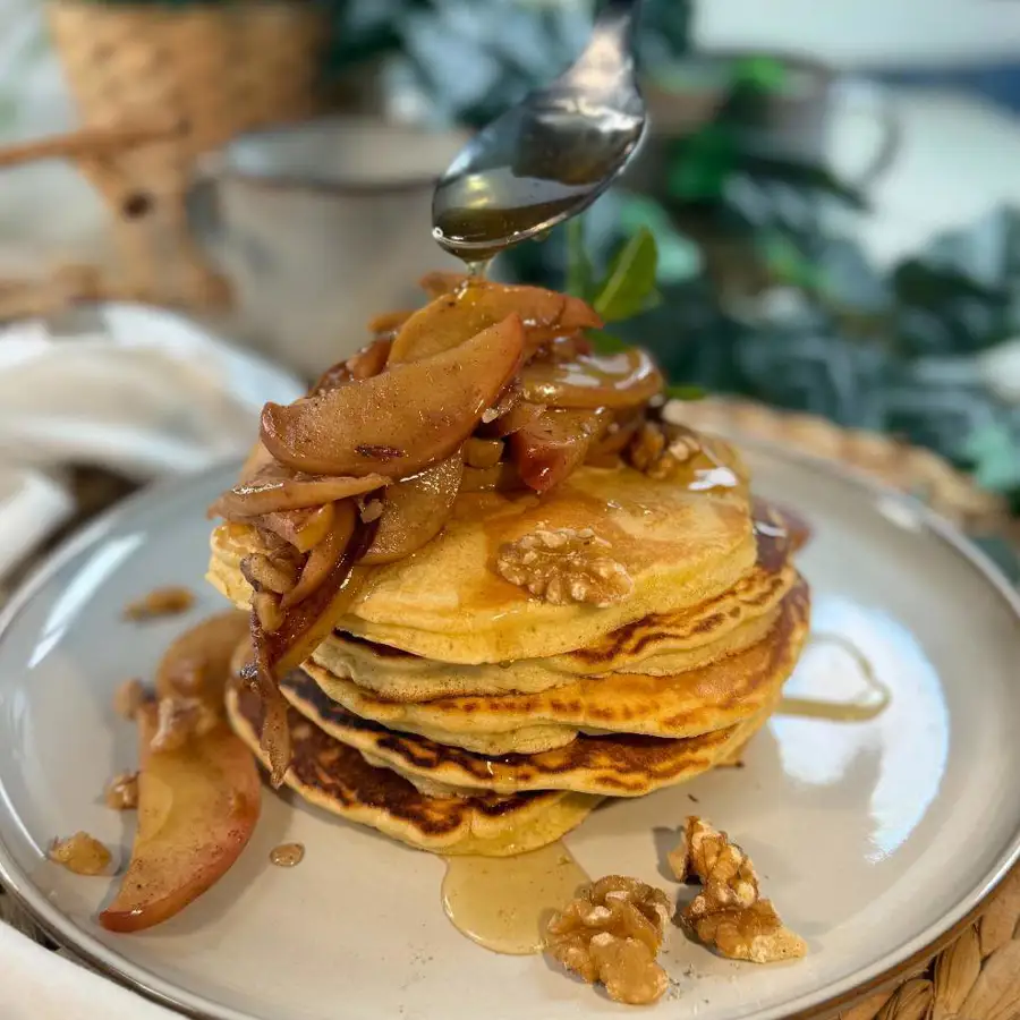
<question>Quick one: the walnut piece seen at <729, 899> or the pancake seen at <512, 621>, which is bigger?</question>
<answer>the pancake</answer>
<question>Work out how long the caramelized apple slice seen at <398, 410> is.</question>
<answer>4.9 centimeters</answer>
<question>What is the longest measurement of the pancake stack seen at <540, 654>?</question>
<answer>11.0 centimeters</answer>
